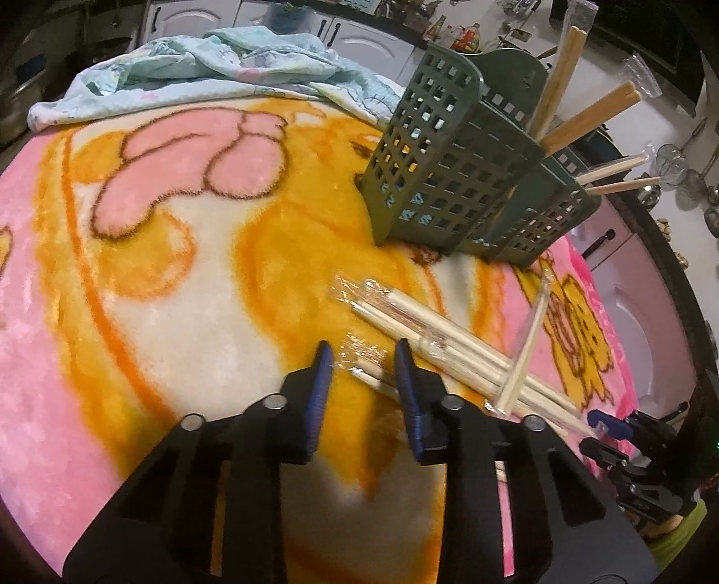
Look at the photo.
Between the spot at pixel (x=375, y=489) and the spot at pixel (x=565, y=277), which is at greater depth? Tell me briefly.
The spot at pixel (x=565, y=277), I'd say.
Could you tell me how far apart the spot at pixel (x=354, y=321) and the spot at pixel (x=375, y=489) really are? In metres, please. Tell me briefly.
0.079 m
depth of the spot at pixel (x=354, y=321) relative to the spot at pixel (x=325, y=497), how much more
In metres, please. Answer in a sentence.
Depth difference is 0.051 m.
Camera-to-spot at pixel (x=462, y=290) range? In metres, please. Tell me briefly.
Depth: 0.182 m.
